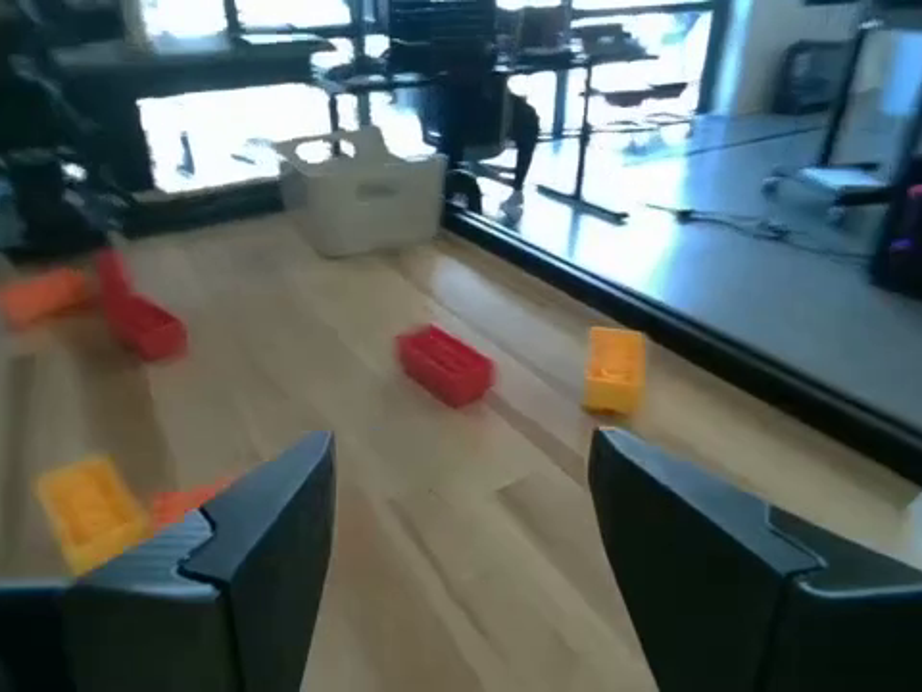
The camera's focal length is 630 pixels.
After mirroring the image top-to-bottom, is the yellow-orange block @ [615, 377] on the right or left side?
right
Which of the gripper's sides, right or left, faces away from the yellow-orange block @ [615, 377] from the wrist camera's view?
left
